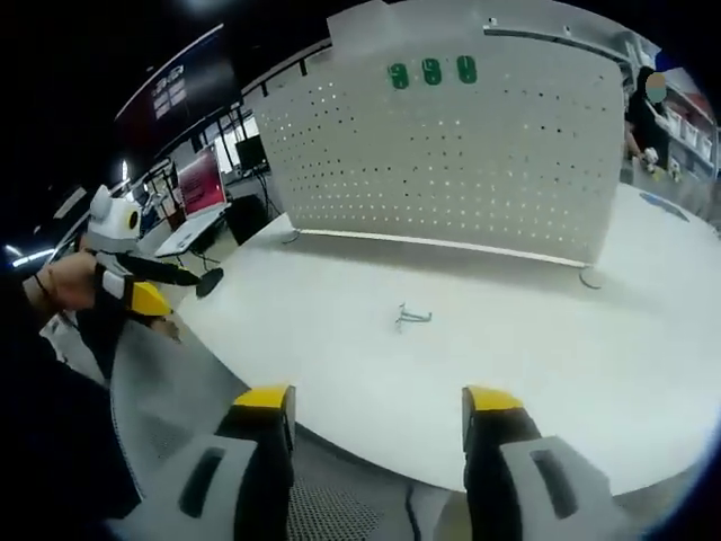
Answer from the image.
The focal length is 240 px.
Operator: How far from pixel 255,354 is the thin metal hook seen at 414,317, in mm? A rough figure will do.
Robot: Approx. 248 mm
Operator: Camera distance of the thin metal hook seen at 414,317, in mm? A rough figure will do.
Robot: Approx. 324 mm
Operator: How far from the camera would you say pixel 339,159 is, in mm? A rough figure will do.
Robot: Approx. 421 mm
